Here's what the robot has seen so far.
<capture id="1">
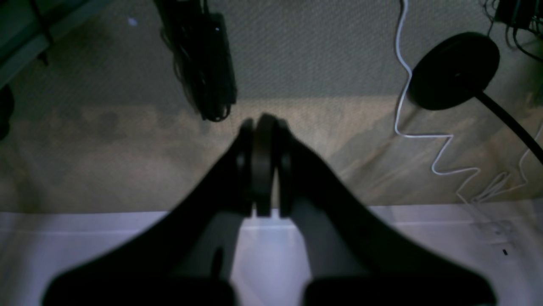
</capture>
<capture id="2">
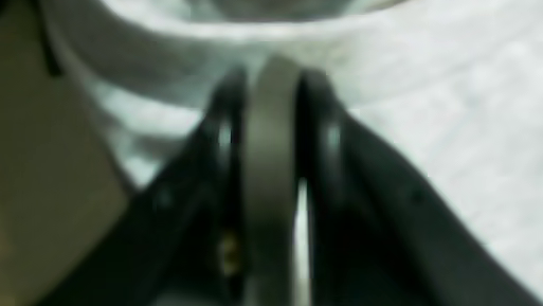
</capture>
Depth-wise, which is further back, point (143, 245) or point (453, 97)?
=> point (453, 97)
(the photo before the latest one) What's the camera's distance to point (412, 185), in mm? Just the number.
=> 393
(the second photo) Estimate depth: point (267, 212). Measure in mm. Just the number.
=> 93
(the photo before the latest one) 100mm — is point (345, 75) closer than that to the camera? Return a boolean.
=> False
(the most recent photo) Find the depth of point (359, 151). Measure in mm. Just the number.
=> 90
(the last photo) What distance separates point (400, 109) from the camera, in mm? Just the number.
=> 181
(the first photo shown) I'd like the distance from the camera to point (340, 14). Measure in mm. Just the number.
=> 208
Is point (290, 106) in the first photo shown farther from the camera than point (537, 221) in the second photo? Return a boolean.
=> True
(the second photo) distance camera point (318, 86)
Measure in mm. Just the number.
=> 101
